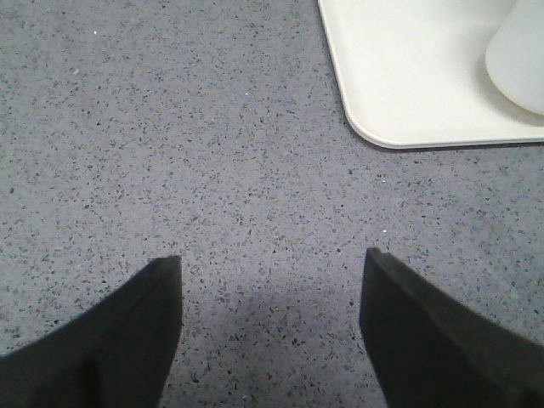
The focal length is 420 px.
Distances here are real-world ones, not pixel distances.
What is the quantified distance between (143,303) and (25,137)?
24.3cm

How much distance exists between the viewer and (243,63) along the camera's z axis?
0.332 meters

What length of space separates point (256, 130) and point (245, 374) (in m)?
0.160

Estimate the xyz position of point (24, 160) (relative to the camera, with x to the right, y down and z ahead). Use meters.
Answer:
(-0.161, -0.016, 0.272)

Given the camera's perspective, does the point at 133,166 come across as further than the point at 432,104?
No

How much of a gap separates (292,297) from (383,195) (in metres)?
0.095

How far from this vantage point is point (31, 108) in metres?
0.293

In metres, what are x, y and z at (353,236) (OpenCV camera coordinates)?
(0.051, 0.033, 0.266)

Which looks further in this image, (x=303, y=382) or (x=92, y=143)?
(x=92, y=143)

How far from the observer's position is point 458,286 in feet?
0.840

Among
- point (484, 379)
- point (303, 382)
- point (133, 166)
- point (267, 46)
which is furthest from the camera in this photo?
point (267, 46)

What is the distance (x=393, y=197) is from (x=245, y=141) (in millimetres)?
109

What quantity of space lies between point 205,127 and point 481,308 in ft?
0.696

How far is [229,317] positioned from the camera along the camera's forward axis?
23.5 centimetres

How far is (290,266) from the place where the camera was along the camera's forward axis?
25.3 centimetres

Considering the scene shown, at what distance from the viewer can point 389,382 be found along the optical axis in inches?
3.90

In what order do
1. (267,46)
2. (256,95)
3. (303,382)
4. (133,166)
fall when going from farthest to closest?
(267,46) → (256,95) → (133,166) → (303,382)

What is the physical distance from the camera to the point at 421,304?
0.280 ft

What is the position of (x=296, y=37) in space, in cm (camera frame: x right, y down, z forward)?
(2.0, -12.4, 35.1)

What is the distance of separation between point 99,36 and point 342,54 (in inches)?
7.64

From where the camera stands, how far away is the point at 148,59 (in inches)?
12.78

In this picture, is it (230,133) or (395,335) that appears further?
(230,133)

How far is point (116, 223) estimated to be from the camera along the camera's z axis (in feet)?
0.841
